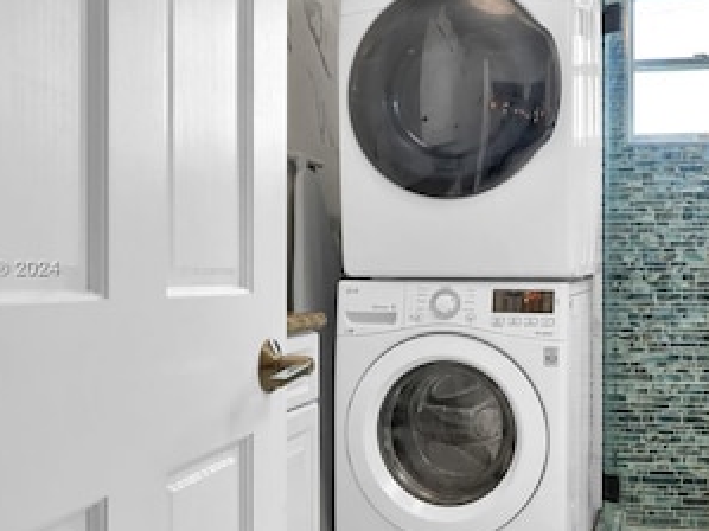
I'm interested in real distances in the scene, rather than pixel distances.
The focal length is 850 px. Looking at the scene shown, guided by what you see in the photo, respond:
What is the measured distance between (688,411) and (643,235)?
0.61 metres

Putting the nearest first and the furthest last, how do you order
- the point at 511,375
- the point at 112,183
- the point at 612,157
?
the point at 112,183, the point at 511,375, the point at 612,157

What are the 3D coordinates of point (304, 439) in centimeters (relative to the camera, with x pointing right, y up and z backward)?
(-10, -37, -185)

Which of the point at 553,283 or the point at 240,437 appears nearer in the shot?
the point at 240,437

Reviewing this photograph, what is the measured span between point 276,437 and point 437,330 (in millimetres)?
1335

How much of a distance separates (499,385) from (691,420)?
0.81 metres

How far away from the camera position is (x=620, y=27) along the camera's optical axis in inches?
109

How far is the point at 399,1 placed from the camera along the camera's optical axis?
2549 millimetres

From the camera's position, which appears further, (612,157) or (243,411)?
(612,157)

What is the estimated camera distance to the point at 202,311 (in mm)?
928

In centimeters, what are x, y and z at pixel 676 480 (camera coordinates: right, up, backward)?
(109, -73, -271)

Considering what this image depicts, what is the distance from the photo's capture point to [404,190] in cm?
254

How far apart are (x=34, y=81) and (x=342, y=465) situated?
196 centimetres

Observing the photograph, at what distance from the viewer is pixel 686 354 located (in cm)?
267

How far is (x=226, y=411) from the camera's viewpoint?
0.98 metres

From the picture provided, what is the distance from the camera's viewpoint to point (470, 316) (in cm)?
238

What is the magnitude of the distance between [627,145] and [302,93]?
3.71 feet

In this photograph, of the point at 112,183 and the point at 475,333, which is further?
the point at 475,333

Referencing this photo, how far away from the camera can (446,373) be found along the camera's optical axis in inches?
97.2

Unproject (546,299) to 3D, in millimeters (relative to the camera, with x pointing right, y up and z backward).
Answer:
(539, -97, -2318)

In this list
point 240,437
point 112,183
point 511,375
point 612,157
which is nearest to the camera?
point 112,183

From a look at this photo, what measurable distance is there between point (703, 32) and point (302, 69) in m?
1.37

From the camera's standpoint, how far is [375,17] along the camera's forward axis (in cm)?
257
